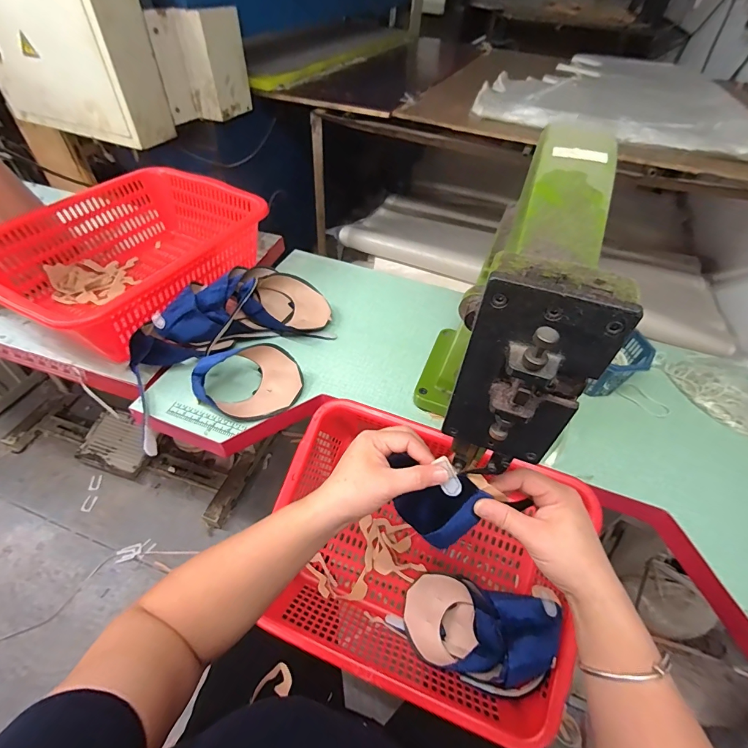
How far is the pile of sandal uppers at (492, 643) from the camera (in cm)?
52.7
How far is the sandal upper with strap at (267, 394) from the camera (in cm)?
57.3
